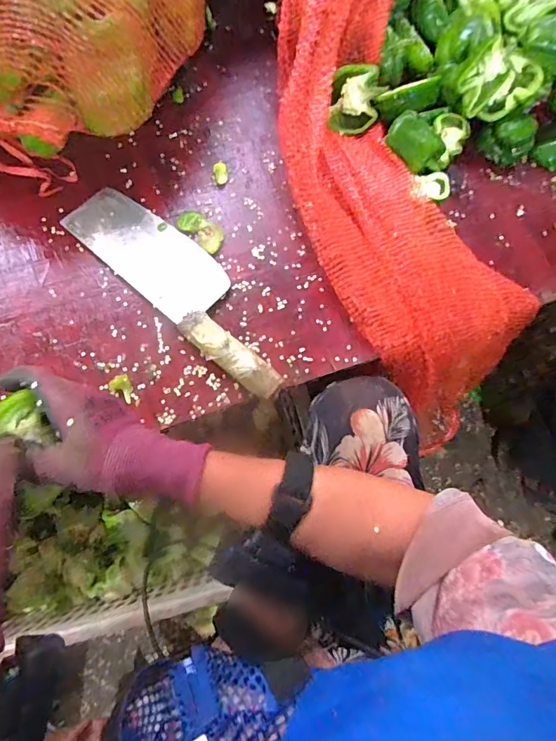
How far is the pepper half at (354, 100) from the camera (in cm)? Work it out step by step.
Endpoints: (357, 64), (357, 135)
Physical size: about 8.9 cm
Size in pixels = 135 - 64 = 71 px
Focal length: about 440 px
Distance = focal length * physical size / size in pixels = 440 * 8.9 / 71 = 55.2 cm
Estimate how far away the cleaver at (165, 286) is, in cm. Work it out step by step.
Endpoints: (86, 200), (283, 382)
Physical size: about 30.4 cm
Size in pixels = sqrt((283 - 86)^2 + (382 - 200)^2) = 268 px
Distance = focal length * physical size / size in pixels = 440 * 30.4 / 268 = 49.9 cm
